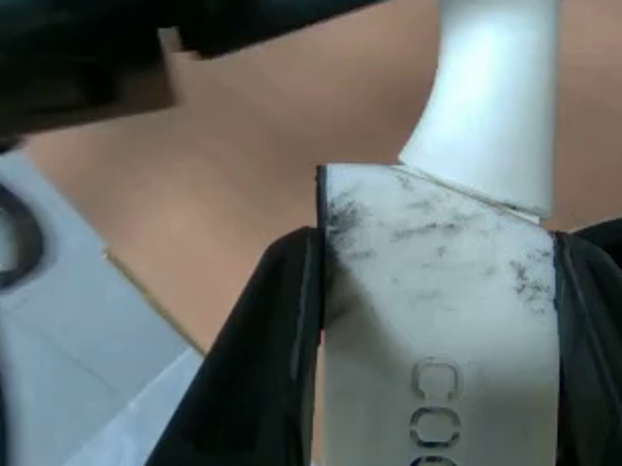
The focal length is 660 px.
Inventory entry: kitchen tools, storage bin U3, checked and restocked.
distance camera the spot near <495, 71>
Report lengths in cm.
12.9 cm
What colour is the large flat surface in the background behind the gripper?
The large flat surface is brown.
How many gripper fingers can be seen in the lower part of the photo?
Two fingers
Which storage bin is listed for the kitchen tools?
The kitchen tools are listed in storage bin U3.
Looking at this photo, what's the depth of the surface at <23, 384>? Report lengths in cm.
124.9 cm
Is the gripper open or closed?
Closed on an object
